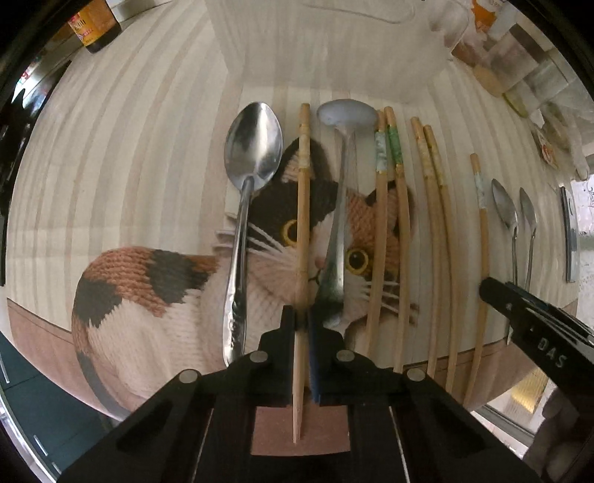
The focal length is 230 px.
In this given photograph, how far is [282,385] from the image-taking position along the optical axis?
6.2 centimetres

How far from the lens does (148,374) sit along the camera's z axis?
0.382 feet

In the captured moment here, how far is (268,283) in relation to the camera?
0.13m

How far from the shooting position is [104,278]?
11.8 centimetres

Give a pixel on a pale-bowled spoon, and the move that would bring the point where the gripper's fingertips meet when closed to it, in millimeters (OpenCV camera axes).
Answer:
(347, 115), offset (32, -125, -2)

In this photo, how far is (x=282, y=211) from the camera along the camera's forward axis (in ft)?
0.43

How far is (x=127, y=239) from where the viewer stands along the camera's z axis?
0.396 feet

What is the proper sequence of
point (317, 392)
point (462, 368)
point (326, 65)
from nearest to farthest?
point (317, 392) < point (326, 65) < point (462, 368)

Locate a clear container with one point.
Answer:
(334,44)

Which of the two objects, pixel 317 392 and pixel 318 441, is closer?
pixel 317 392

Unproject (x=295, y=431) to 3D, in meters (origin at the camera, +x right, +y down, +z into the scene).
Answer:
(-0.003, 0.123, 0.123)

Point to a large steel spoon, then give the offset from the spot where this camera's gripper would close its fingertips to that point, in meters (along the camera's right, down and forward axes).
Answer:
(252, 156), offset (-0.027, -0.090, -0.010)

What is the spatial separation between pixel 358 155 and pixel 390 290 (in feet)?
0.29

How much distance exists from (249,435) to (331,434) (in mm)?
123

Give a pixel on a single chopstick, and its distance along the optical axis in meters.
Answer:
(482, 242), 0.141 meters

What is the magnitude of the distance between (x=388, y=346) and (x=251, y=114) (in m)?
0.17

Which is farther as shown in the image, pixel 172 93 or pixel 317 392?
pixel 172 93

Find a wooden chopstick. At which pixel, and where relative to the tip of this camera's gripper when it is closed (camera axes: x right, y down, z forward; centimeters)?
(303, 222), offset (0.2, -5.1, -0.3)

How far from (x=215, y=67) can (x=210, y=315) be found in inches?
7.50

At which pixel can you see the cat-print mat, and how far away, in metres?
[148,290], 0.121 metres

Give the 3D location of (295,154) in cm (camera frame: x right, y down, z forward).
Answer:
(-0.3, -6.1, 13.3)

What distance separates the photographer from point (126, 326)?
0.12m

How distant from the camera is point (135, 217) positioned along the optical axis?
122 mm
